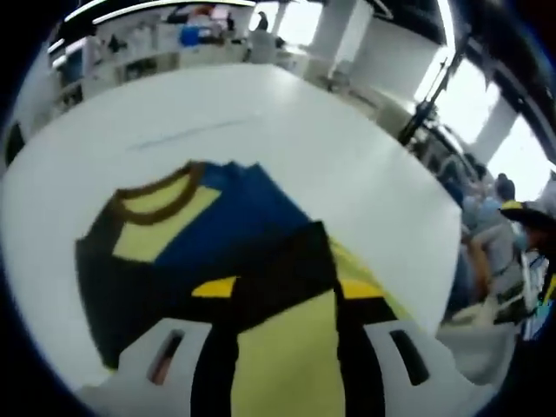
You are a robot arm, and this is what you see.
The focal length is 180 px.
Of the navy garment @ column 226, row 252 and the white table @ column 347, row 165, the lower depth value goes to the navy garment.
From the look of it, the point at column 439, row 241 is 30.1 cm from the camera.
The distance from the yellow-green template sheet @ column 287, row 356 to the white table @ column 347, row 165 is 34.3 cm.
